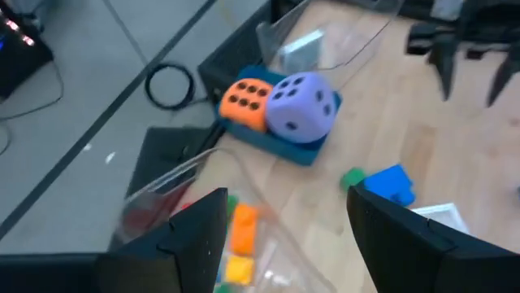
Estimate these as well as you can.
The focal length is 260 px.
the purple die at (301, 111) real width (centimetres): 10
depth reading for the yellow brick at (240, 264) (centimetres): 35
